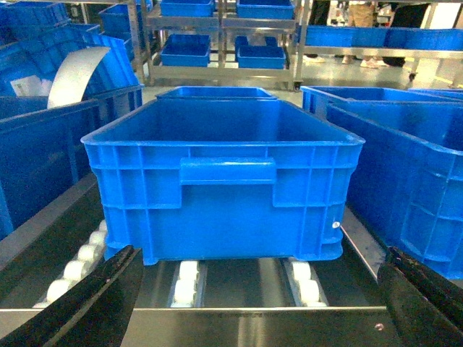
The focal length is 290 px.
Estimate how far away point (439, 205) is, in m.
0.33
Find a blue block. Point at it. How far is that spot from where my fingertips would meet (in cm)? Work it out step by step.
Where the fingertips would meet: at (263, 246), depth: about 10.0 cm
Blue block: at (210, 178), depth: about 31.0 cm
Forward = object depth - fingertip depth = 31.0 - 10.0 = 21.0 cm
Right of the fingertips: about -3.8 cm
Down from the fingertips: about -2.4 cm
Total distance = sqrt(forward^2 + right^2 + down^2) = sqrt(21.0^2 + (-3.8)^2 + (-2.4)^2) = 21.5 cm
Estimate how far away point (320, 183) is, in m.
0.34
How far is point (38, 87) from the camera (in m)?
0.71
